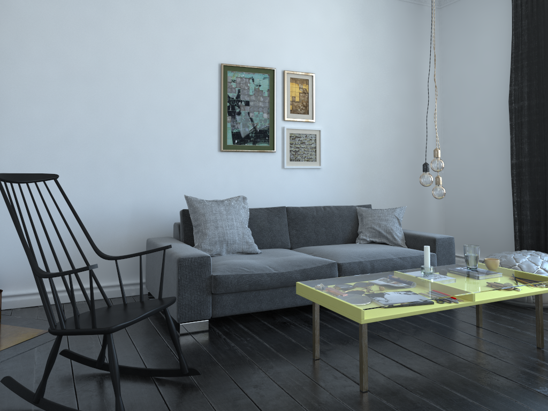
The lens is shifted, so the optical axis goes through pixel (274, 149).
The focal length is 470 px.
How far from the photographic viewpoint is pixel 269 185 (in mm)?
4518

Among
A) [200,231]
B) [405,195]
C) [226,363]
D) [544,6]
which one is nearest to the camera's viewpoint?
[226,363]

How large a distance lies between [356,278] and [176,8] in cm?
803

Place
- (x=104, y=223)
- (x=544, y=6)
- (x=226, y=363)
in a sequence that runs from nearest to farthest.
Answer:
(x=226, y=363) → (x=104, y=223) → (x=544, y=6)

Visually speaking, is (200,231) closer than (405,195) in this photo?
Yes

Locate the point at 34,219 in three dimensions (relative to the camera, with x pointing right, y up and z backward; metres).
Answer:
(-1.84, -0.54, -3.63)

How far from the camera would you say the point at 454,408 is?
2008mm

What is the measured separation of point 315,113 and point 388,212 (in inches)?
48.3

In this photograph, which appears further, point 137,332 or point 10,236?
point 10,236

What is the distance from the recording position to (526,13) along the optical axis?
4.43 metres

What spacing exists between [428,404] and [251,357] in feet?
3.14

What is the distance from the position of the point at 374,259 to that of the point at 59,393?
2.28m

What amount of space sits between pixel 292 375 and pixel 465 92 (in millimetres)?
3956

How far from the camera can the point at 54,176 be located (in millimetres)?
2509

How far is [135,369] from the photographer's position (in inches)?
92.0

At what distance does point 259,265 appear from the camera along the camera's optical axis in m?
3.27

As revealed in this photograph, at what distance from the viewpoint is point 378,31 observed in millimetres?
5189

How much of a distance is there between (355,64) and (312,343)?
3220 millimetres

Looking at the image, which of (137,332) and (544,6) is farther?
(544,6)

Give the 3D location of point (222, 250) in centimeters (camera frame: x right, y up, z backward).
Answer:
(-38, -75, -353)

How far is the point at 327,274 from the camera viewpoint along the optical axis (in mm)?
3364

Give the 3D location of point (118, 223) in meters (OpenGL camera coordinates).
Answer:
(-1.29, -0.61, -3.89)

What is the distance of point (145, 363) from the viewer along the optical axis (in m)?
2.49
